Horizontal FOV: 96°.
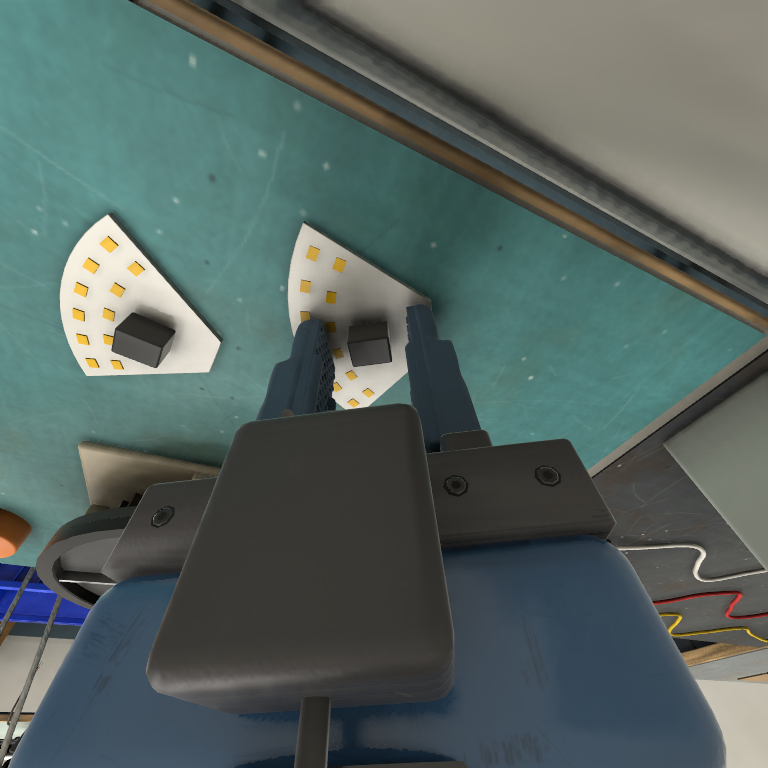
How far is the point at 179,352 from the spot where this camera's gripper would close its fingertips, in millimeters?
90

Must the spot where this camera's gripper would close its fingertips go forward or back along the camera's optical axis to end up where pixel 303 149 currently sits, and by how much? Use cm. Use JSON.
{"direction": "back", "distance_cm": 4.2}

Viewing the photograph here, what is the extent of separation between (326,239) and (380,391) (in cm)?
8.1

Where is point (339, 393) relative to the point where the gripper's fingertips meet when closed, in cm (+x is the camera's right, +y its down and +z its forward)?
(-1.7, 2.6, 2.6)

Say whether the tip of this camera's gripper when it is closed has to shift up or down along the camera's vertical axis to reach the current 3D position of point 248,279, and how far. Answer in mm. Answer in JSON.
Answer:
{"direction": "up", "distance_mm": 23}

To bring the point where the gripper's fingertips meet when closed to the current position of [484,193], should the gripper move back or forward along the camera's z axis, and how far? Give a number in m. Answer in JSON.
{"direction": "back", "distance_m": 0.031}

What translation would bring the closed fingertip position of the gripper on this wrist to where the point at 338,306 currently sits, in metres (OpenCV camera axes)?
(-0.013, -0.013, -0.007)

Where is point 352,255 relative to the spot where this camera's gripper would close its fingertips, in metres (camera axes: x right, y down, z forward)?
(-0.005, -0.030, -0.021)

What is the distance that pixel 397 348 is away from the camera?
0.17m

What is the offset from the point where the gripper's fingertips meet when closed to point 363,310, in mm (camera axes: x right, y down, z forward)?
(-2, -12, -5)

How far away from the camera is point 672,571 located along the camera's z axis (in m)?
0.37

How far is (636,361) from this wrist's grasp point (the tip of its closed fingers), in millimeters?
140

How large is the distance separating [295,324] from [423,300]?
0.06m

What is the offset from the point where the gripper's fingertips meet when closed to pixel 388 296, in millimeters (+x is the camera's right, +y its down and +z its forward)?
(9, -17, -9)

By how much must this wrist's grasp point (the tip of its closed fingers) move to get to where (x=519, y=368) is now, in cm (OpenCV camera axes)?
(7.8, 1.2, 2.3)

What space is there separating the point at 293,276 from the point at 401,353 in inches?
2.37

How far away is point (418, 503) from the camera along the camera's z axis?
4.3cm

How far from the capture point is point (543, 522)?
0.198 feet

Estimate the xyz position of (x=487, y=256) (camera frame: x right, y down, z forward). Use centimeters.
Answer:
(4.2, -5.2, 14.0)

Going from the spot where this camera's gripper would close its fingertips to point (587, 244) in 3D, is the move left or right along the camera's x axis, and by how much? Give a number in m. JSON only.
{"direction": "right", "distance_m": 0.089}
